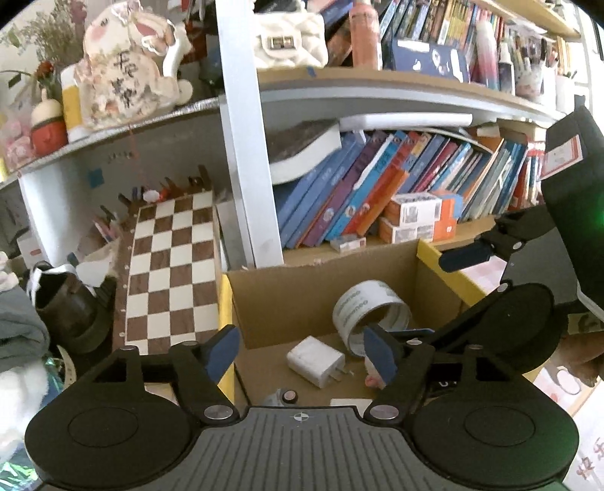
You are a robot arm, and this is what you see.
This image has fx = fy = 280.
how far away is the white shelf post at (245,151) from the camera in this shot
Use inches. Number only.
12.7
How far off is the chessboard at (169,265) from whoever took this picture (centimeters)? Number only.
33.5
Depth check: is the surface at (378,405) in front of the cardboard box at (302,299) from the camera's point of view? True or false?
true
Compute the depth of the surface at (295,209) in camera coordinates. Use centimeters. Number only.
46.3
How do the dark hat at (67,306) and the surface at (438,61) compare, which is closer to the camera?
dark hat at (67,306)
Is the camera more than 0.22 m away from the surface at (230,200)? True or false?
true
